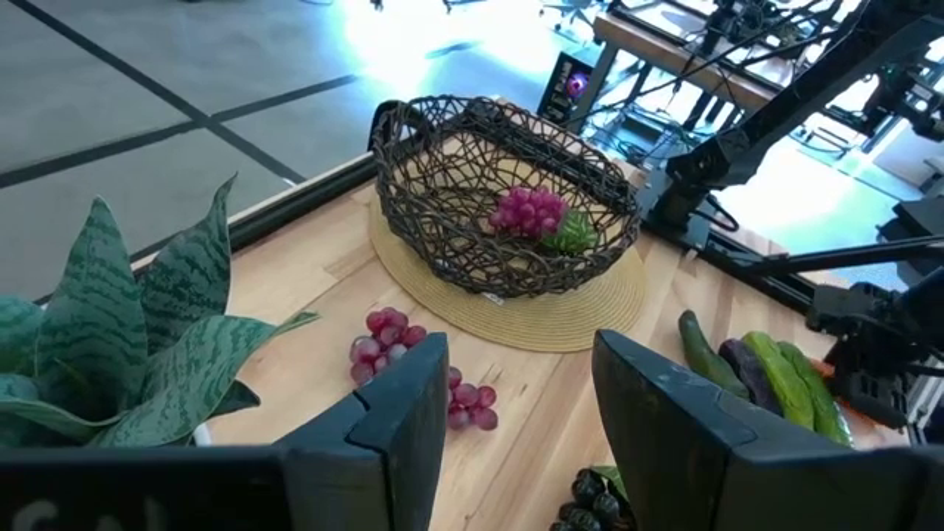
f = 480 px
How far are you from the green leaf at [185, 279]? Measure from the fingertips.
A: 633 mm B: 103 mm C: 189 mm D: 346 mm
C: 189 mm
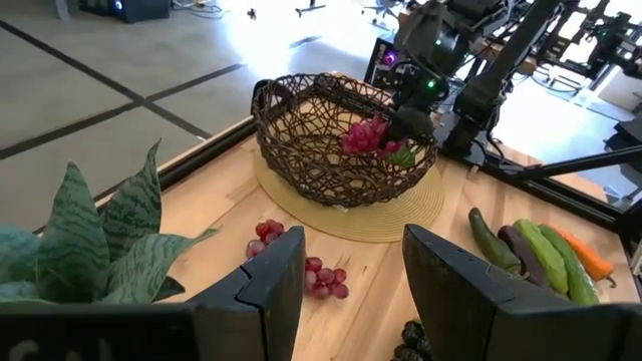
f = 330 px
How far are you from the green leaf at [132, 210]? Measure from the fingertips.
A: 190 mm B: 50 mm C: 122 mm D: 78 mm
A: 190 mm
